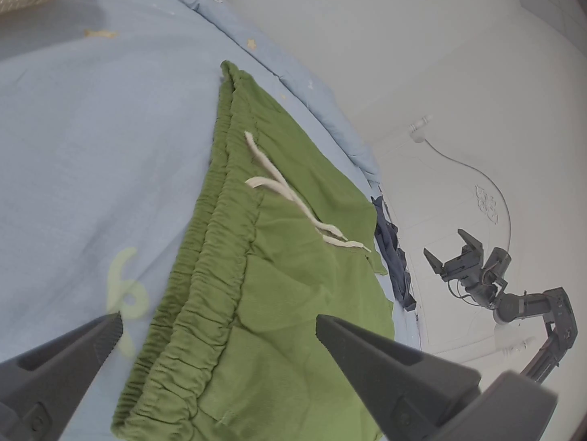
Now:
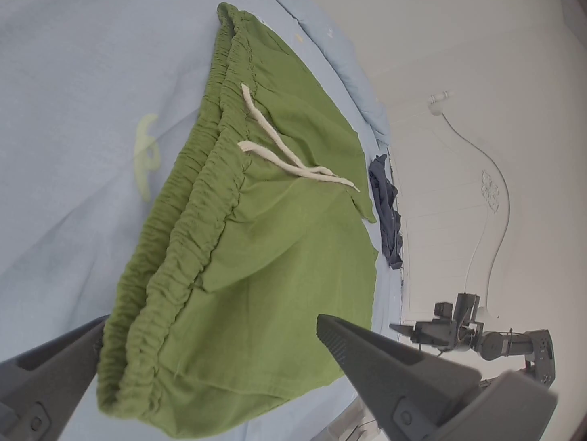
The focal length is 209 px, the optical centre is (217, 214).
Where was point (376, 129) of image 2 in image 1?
[365, 170]
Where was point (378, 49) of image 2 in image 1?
[353, 89]
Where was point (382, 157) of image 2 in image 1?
[378, 200]
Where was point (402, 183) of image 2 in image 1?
[398, 217]
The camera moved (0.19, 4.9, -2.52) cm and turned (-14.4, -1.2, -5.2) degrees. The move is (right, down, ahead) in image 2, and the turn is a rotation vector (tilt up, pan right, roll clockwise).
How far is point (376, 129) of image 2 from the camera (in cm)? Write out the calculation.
In image 1: (365, 170)
Lens distortion: too large to triangulate
Depth by eye: about 76.3 cm
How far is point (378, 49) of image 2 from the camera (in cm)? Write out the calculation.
In image 1: (353, 89)
Lens distortion: too large to triangulate
Depth by eye: about 112.8 cm
